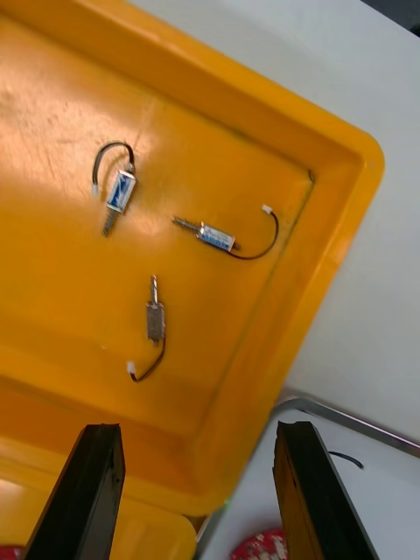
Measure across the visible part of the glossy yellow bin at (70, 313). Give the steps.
Actual size ≈ 29.2 cm
Opposite edges: (22, 443), (209, 49)
Apparent size = √((209 − 22)² + (443 − 49)²) = 436 px
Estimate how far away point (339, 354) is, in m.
0.33
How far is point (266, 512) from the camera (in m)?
0.33
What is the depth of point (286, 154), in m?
0.29
